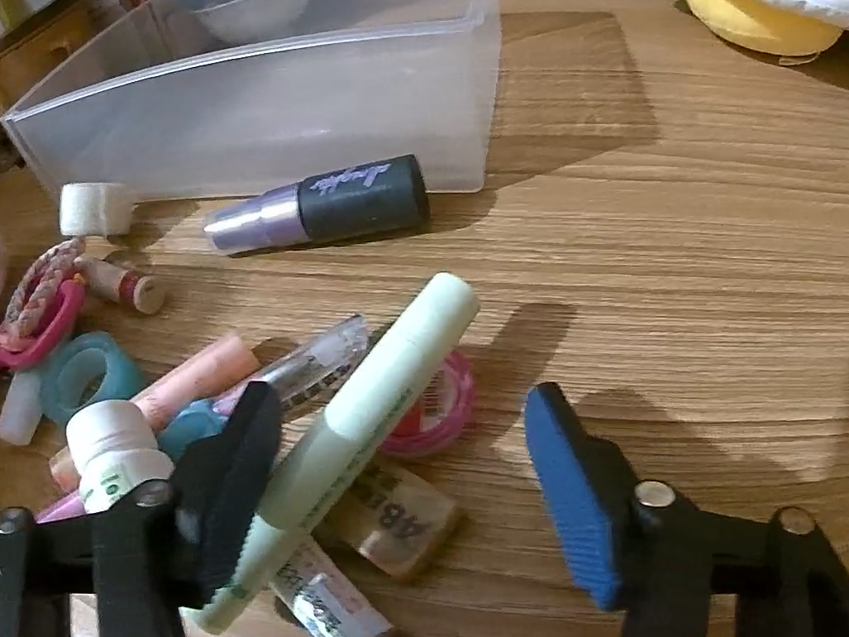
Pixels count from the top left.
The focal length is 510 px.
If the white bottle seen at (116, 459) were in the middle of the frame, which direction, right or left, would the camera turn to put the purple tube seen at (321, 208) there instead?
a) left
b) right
b
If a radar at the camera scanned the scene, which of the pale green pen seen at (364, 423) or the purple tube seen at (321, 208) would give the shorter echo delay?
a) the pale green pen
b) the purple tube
a
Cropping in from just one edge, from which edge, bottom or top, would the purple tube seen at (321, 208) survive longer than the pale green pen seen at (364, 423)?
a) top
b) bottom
b
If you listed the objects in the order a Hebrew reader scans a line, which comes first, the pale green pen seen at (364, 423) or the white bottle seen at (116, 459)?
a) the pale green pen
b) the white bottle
a
